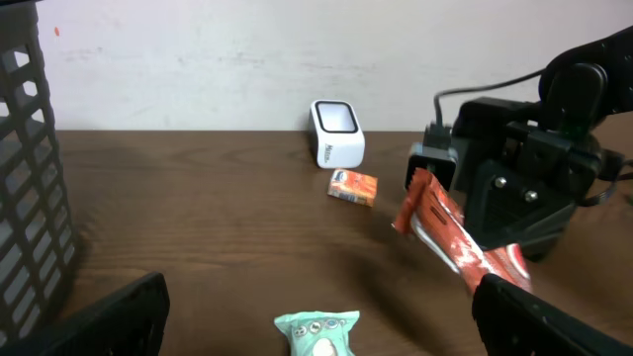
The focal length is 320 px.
State the lateral offset of the teal packet at (315, 330) with respect to the gripper tips. Measure in centimeters. Format: JSON Positive means right. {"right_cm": -0.3}
How deep is the teal packet at (315, 330) relative to the fingertips, in the gripper's pointing direction in centimeters? Format: JSON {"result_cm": 13.8}
In the left-right direction, how far is the small orange packet at (352, 187) from the fingers in centimeters? Format: JSON Count right as positive. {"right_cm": 5.4}
